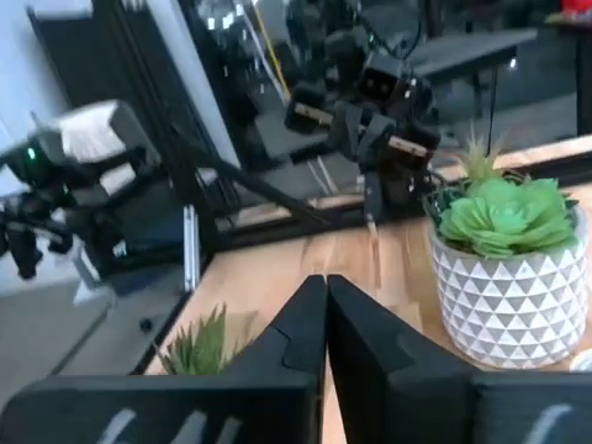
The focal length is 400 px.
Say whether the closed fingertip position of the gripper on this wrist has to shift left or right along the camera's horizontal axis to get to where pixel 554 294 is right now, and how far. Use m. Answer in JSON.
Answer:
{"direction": "right", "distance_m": 0.201}

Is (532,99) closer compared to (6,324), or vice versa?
(6,324)

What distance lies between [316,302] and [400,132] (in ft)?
1.469

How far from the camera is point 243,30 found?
127.38 inches

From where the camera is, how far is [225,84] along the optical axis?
3445 millimetres

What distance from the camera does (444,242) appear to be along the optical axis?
36.3 centimetres

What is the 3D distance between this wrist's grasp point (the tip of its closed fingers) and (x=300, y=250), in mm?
581

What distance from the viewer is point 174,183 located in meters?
0.718

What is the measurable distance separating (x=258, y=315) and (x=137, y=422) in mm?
525

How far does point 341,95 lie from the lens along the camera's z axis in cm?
48.7

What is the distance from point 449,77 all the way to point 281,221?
650mm

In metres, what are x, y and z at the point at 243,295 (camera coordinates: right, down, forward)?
(-0.082, 0.114, 0.619)

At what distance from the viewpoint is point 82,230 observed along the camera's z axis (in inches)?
30.42

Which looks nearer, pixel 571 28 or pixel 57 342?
pixel 571 28

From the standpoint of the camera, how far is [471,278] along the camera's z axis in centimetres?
34.1

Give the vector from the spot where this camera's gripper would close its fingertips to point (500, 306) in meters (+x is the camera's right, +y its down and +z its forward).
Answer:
(0.163, 0.053, 0.230)

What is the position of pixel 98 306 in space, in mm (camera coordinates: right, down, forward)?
(-1266, 539, 2522)

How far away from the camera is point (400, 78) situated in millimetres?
470

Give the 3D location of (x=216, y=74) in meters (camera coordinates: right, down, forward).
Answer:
(-0.681, -1.258, 3.397)

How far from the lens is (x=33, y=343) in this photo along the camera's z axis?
235.4cm

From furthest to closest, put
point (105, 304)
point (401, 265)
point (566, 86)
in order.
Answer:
point (566, 86) → point (105, 304) → point (401, 265)

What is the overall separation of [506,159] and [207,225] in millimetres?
567

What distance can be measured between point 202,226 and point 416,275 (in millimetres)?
401

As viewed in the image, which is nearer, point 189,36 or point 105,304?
point 105,304

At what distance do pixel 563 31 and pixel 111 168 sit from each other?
244.0 cm

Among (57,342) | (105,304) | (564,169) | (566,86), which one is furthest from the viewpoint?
(566,86)

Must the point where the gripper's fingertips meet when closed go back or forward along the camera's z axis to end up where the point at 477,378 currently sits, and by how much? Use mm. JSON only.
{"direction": "back", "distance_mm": 74}
